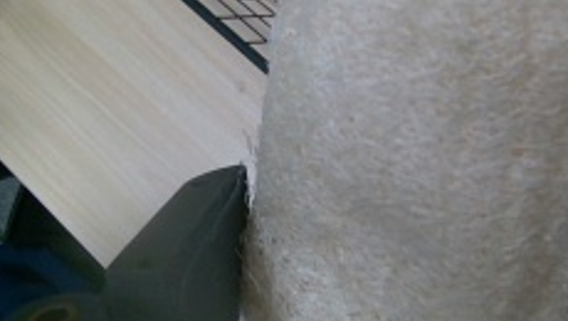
Where along the depth axis is the spot at pixel (216, 156), counting from the camera, in metres? Tell me briefly.
Depth: 0.301 m.
Work out how far the loofah @ (433, 193) is from the camera's viewpoint. Answer in metres. Tell me briefly.
The camera is 0.064 m from the loofah @ (433, 193).
What's the distance to the spot at pixel (208, 72) from the camera position, in metres? Tell me briefly.
About 0.296 m.
Which is closer: the spot at pixel (435, 117), the spot at pixel (75, 11)? Tell me briefly.
That would be the spot at pixel (435, 117).
Which is closest to the camera between the spot at pixel (35, 280) and the spot at pixel (529, 169)? Tell me briefly.
That would be the spot at pixel (529, 169).
